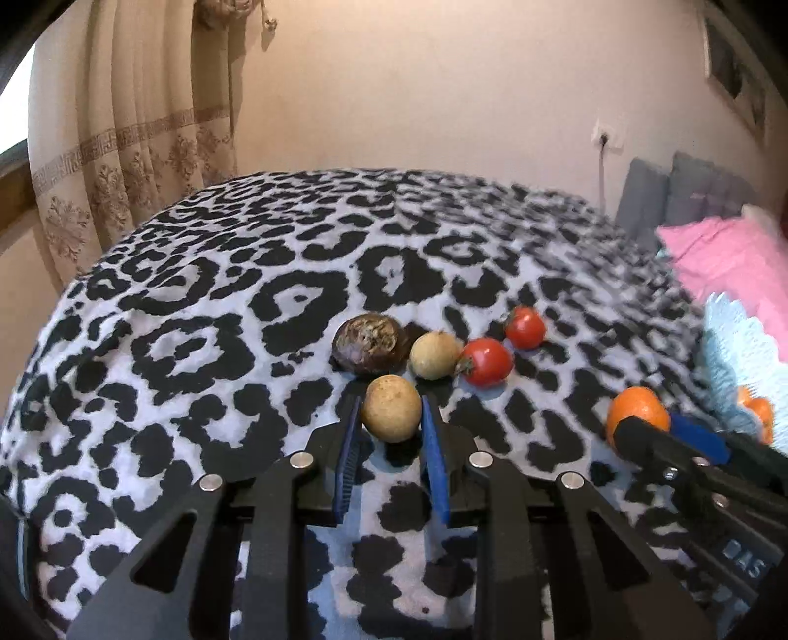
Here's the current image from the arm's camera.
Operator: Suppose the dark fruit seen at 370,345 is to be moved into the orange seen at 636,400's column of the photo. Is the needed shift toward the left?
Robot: no
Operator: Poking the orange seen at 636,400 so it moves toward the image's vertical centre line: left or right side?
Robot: right
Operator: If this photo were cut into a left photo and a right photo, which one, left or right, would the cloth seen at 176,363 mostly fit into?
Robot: left
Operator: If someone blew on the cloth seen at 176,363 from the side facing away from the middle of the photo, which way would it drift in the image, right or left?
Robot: right
